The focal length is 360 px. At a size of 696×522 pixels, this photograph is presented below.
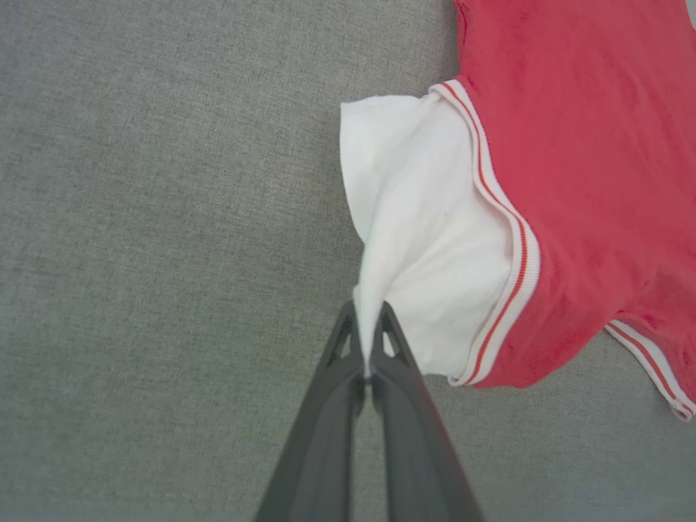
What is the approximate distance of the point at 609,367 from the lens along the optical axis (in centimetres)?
22.2

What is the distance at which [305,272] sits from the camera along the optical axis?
169mm

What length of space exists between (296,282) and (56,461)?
0.117 metres

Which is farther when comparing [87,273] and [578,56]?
[578,56]

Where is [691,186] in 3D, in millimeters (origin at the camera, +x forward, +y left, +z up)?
(236, -254, 55)

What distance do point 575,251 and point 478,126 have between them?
8.7 centimetres

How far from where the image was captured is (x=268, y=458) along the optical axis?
161 millimetres

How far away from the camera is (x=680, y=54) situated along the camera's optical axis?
262 millimetres

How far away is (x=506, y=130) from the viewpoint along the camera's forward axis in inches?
7.64

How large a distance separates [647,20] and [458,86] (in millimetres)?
224

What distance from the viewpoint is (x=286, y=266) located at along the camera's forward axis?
168mm

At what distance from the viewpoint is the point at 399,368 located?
75 mm

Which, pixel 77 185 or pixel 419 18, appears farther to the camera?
pixel 419 18

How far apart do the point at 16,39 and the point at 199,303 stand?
0.470 ft

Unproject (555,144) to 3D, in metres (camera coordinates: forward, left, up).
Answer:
(0.206, -0.127, 0.071)

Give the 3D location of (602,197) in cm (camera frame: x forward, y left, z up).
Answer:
(21.1, -16.1, 4.0)

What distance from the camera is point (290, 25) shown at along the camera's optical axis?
182 mm

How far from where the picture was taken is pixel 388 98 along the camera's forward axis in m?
0.172

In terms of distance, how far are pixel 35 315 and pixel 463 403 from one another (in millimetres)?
199

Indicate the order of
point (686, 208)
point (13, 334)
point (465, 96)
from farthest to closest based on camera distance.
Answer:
point (686, 208), point (465, 96), point (13, 334)

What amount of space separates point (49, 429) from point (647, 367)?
1.097ft

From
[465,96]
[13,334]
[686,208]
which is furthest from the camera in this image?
[686,208]

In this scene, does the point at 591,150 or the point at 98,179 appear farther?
the point at 591,150
